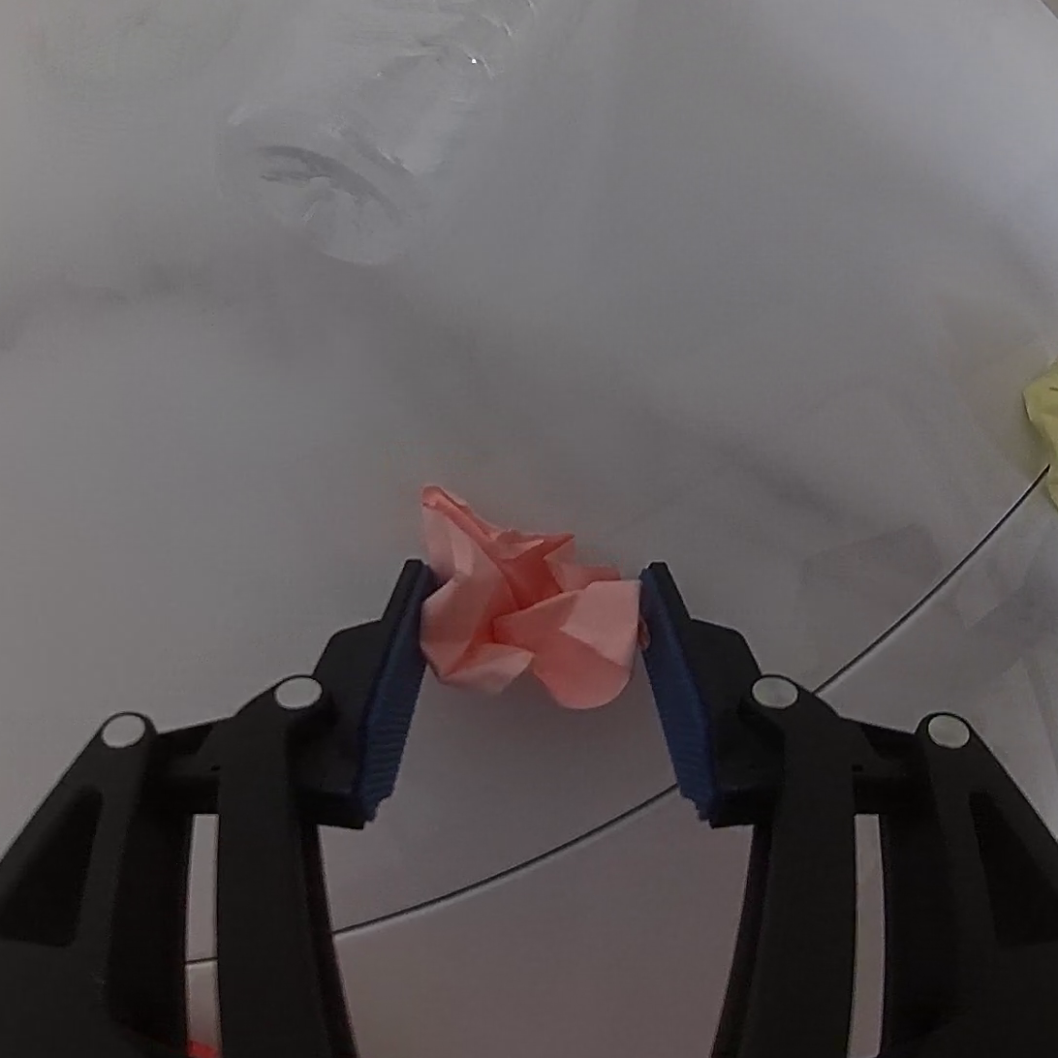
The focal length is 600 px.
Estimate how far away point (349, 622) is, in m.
0.120
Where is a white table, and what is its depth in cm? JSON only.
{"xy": [639, 294], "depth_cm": 14.2}
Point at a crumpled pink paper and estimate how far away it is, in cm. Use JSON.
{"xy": [521, 615], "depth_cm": 10.6}
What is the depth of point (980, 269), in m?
0.150
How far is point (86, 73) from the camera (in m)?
0.171
